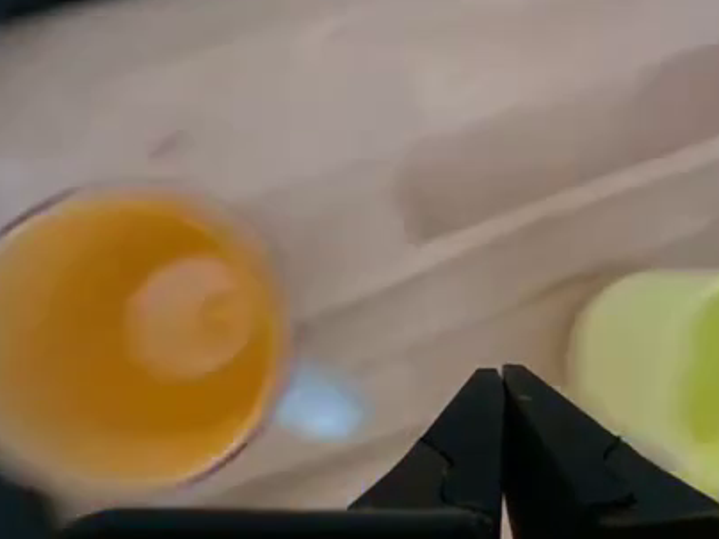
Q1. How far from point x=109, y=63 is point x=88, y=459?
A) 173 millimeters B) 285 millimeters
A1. A

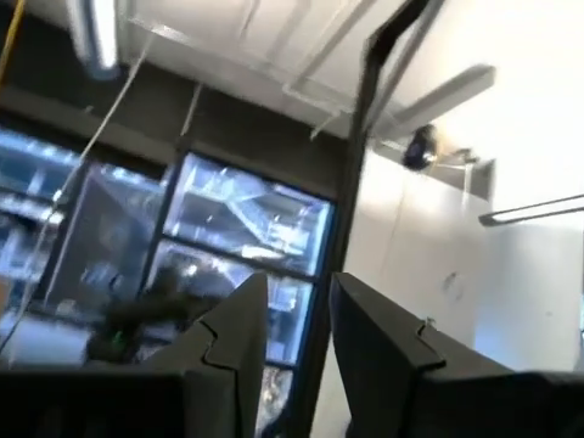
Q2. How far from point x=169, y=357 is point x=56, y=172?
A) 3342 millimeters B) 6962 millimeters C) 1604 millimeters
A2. A

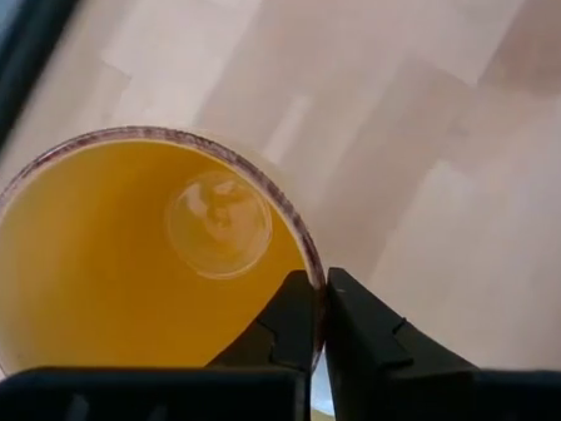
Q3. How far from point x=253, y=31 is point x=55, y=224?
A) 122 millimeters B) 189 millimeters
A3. B

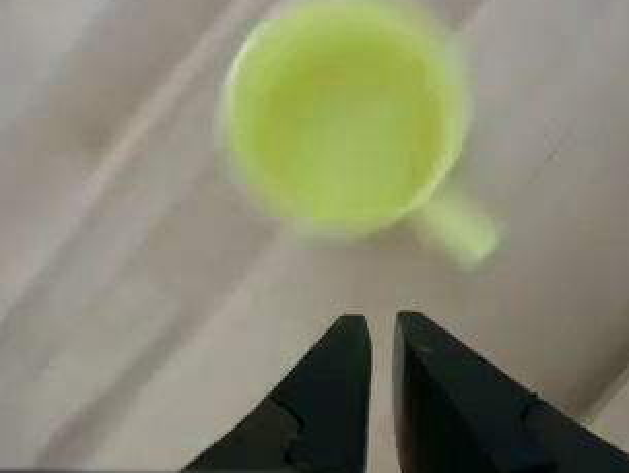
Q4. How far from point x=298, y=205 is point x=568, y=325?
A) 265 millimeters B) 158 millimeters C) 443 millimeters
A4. B

